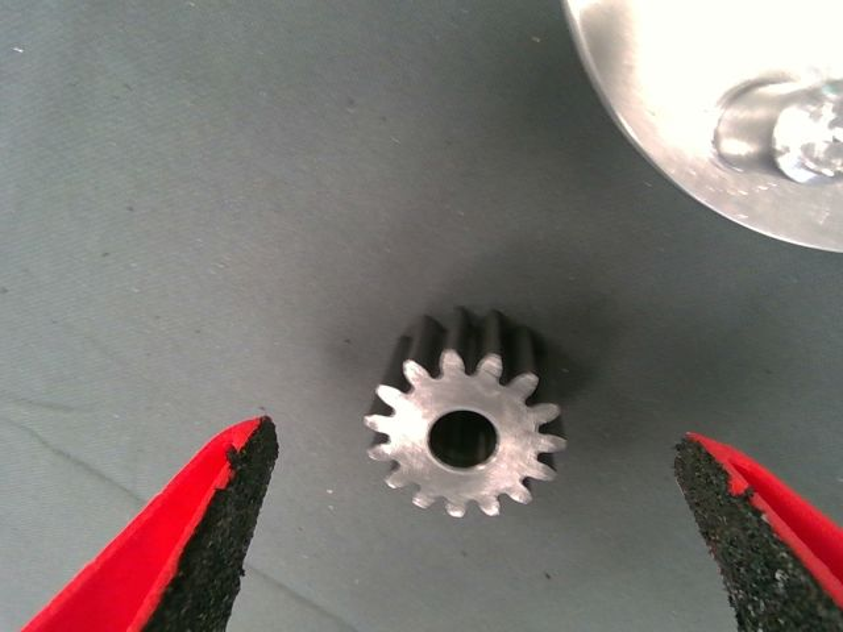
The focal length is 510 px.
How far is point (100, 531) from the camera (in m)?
0.163
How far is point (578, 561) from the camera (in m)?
0.147
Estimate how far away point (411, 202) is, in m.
0.113
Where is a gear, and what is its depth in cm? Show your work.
Pixel: (464, 437)
Edge pixels: (422, 322), (495, 514)
Apparent size = √((495 - 422)² + (514 - 322)²) = 205 px
Physical size ≈ 4.6 cm
Distance = focal length · physical size / apparent size = 510 · 4.6 / 205 = 11.4 cm
